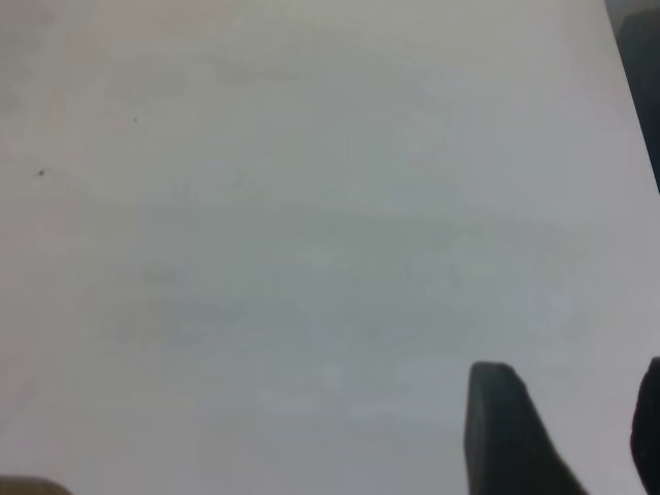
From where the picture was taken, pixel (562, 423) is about 42.5 centimetres away.
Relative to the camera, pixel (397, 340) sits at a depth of 45.5 centimetres.
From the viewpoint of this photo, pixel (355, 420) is 42.6 centimetres away.
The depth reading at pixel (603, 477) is 40.6 centimetres.
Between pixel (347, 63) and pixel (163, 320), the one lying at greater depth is pixel (347, 63).
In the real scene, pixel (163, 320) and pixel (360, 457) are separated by 17.3 centimetres, point to point.
